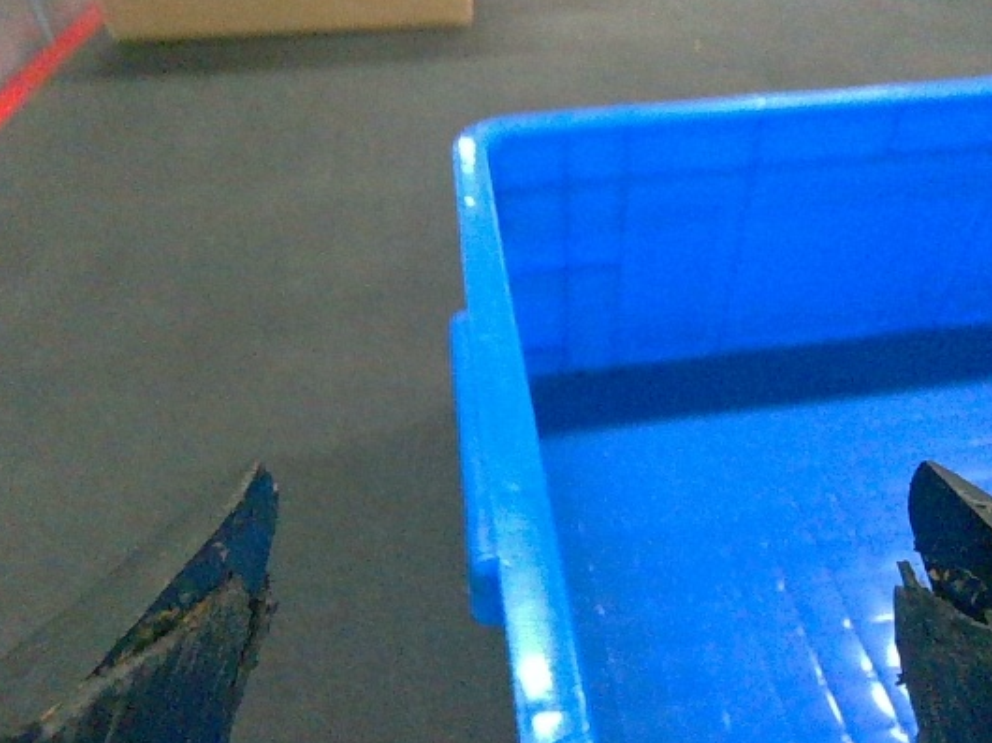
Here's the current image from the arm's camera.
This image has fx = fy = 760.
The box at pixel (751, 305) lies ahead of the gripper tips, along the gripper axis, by 299 mm.
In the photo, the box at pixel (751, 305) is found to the right of the gripper.
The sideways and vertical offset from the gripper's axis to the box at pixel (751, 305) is 119 mm right and 138 mm down.
